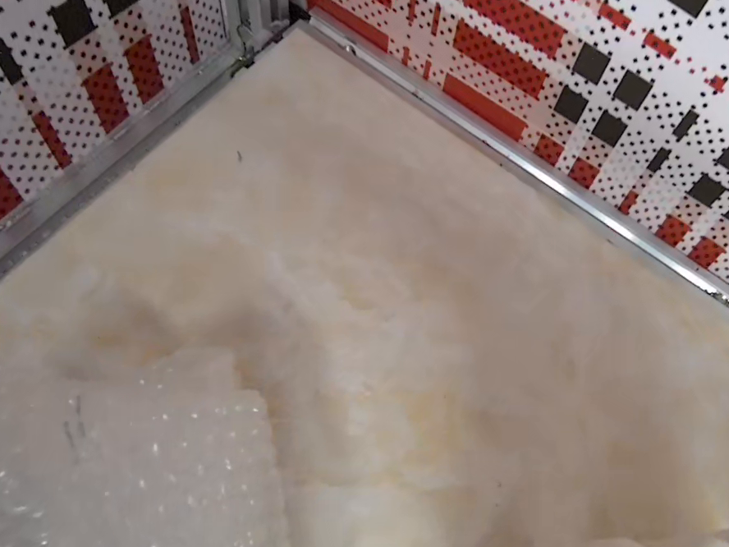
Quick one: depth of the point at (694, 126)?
Approx. 317 millimetres.
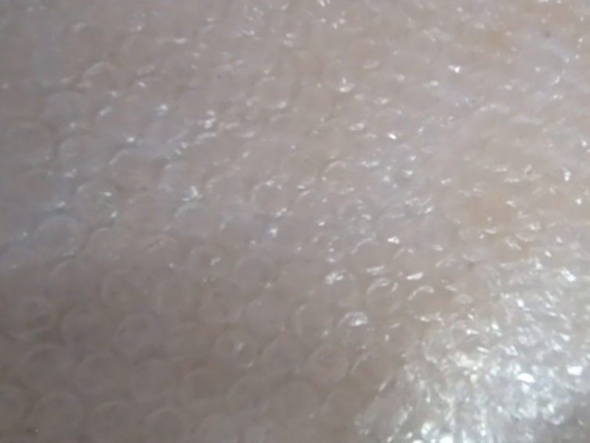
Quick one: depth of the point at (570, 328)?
Approx. 139 millimetres.
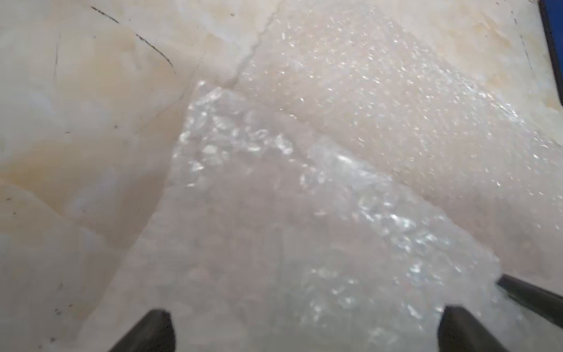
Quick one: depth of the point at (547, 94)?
Approx. 355 millimetres.
